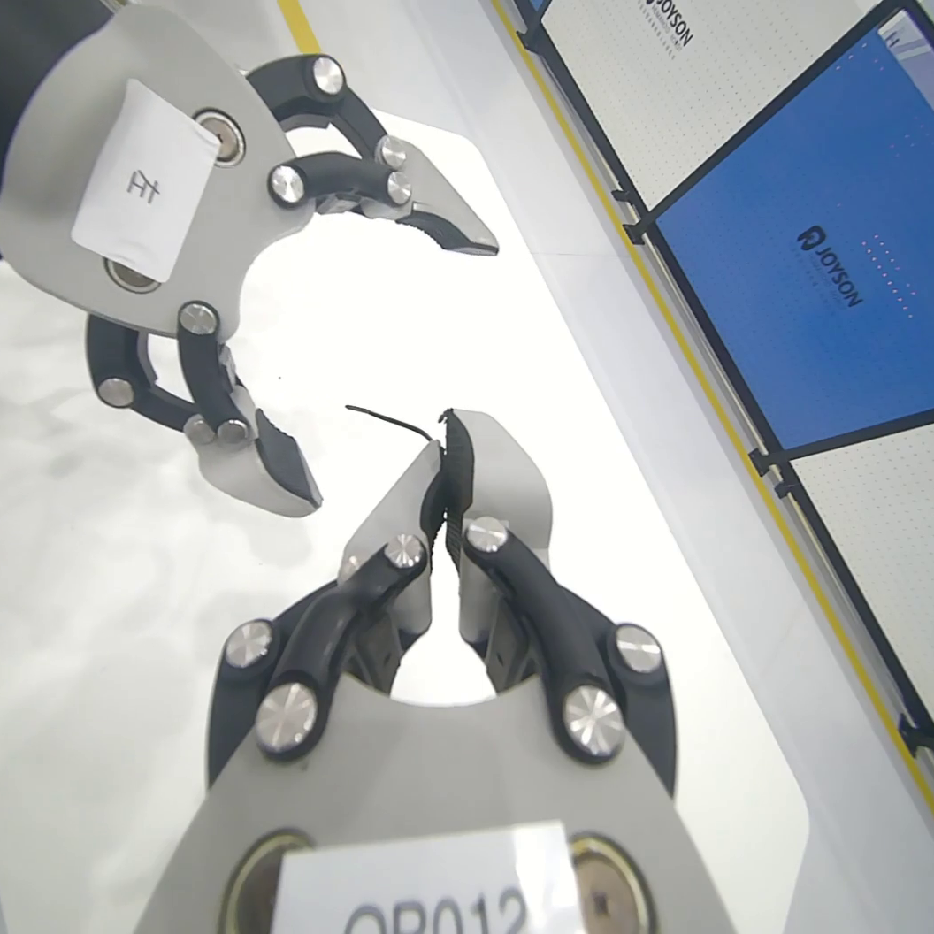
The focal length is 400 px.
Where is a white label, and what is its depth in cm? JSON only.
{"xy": [135, 201], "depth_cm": 9.4}
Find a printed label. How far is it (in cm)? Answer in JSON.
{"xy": [428, 875], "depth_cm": 4.4}
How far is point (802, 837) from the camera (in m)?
0.427
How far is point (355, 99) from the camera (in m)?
0.118
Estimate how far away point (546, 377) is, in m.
0.485
